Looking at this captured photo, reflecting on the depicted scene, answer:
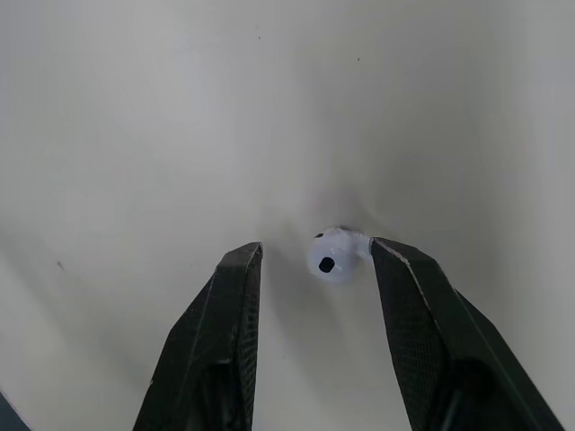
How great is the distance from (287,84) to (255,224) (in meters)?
0.042

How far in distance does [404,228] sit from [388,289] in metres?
0.027

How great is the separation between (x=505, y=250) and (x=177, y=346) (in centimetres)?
9.9

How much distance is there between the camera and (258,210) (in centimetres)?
10.8

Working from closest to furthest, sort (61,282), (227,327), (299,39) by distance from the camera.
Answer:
1. (227,327)
2. (299,39)
3. (61,282)

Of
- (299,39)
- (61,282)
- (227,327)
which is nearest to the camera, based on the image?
(227,327)

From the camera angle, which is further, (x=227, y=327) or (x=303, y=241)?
(x=303, y=241)

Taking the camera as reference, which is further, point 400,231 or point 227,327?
point 400,231

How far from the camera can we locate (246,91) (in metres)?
0.095

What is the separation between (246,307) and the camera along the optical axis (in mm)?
72

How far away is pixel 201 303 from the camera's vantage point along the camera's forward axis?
0.228 feet

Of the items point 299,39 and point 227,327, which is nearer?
point 227,327

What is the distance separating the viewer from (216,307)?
0.068 metres

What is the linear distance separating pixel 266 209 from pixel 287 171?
0.014 meters

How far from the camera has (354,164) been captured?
0.329 feet

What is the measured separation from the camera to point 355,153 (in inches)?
3.91

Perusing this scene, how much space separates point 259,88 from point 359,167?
36 millimetres

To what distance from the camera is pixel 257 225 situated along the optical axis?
10.9cm

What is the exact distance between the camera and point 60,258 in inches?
5.05

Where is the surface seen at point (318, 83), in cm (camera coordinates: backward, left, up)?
(-9.3, -0.8, 3.7)

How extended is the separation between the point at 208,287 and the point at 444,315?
1.82 inches

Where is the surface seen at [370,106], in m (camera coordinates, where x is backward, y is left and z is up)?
(-0.094, -0.022, 0.031)

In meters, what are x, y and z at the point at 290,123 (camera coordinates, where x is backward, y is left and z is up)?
(-0.098, 0.000, 0.027)
